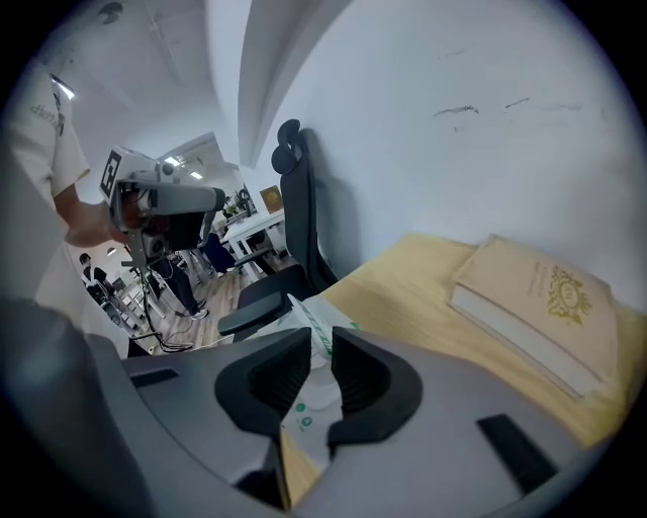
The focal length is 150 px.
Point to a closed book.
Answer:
(542, 303)

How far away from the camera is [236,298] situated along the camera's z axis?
1811 mm

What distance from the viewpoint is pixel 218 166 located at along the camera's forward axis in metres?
4.298

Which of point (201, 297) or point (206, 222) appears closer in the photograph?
point (206, 222)

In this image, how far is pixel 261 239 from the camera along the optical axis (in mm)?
2432

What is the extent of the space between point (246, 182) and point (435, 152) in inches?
92.51

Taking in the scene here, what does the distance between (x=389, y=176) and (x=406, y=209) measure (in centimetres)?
9.6

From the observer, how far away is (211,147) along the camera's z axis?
3.535m

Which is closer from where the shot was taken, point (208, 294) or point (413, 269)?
point (413, 269)

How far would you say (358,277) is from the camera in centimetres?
29.6

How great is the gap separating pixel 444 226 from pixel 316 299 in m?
0.310

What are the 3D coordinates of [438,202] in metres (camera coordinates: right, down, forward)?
(0.245, -0.113, 0.269)

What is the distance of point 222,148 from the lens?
5.471ft

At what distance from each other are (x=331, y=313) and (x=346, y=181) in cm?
45.8

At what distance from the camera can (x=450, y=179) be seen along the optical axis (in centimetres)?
22.3

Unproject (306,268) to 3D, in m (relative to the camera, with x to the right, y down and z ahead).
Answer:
(-0.061, 0.048, 0.579)

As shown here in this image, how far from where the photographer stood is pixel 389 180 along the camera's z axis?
35.2cm

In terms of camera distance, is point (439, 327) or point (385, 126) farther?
point (385, 126)
